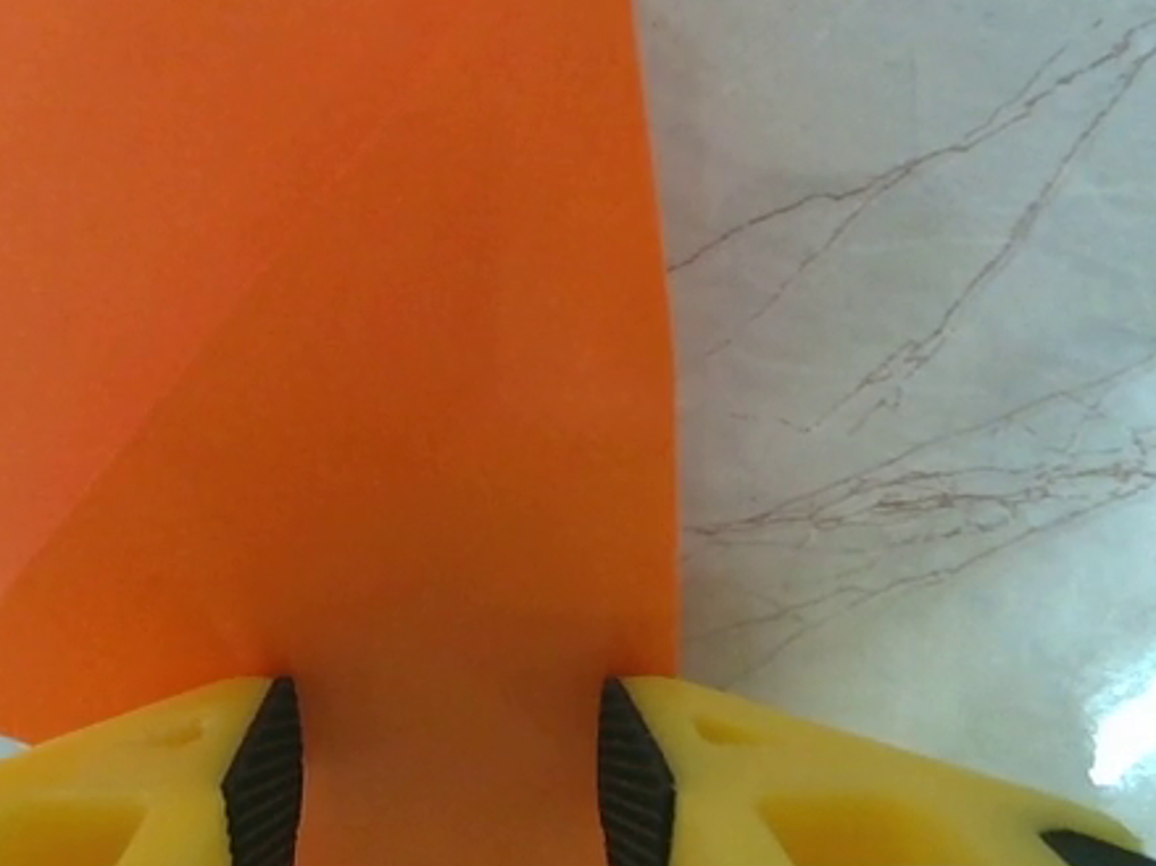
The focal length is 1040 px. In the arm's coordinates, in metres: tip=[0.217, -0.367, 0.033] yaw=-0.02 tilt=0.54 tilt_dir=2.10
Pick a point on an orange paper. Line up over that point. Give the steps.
Orange paper: pixel (127, 93)
Spot straight below the gripper: (465, 707)
Offset right in the image ≈ -0.036 m
Offset up in the image ≈ 0.062 m
Image right, in the arm's axes = (cos(yaw), sin(yaw)) = (cos(-0.02), sin(-0.02)) = (1.000, -0.020)
Image up, in the arm's axes = (-sin(yaw), cos(yaw)) = (0.020, 1.000)
Move = offset right × image right + offset up × image up = -0.036 × (1.000, -0.020) + 0.062 × (0.020, 1.000) = (-0.035, 0.063) m
New position = tip + move = (0.217, -0.367) + (-0.035, 0.063) = (0.182, -0.304) m
Length of the move = √((-0.035)² + 0.063²) = 0.072 m
Lined up to begin with (within 0.02 m)? 0.072 ≥ 0.02, so no
